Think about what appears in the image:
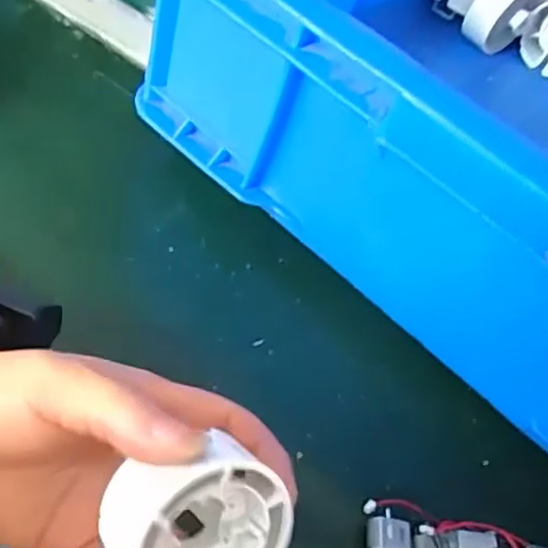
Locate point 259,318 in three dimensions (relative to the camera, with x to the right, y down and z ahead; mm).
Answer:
(-10, 26, 378)

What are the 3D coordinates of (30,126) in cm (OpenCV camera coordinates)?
(-16.0, -9.7, 42.7)

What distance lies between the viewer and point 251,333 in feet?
1.219

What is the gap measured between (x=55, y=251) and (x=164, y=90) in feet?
0.373

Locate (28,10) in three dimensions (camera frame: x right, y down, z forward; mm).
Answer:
(-175, -186, 467)

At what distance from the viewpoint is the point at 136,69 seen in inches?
17.78

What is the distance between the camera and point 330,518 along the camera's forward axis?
1.094 ft

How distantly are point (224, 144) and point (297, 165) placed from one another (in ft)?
0.171

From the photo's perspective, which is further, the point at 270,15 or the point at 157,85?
the point at 157,85

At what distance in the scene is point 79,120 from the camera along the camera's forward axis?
0.433m

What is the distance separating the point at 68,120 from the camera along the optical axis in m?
0.434

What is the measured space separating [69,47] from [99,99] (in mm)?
52

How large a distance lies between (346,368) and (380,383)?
19 millimetres

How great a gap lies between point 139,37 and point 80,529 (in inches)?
14.43

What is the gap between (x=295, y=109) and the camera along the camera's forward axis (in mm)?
332

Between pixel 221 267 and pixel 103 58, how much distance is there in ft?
0.592

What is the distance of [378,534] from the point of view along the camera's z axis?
312mm

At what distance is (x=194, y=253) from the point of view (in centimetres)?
39.2

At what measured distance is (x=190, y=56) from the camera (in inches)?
14.27
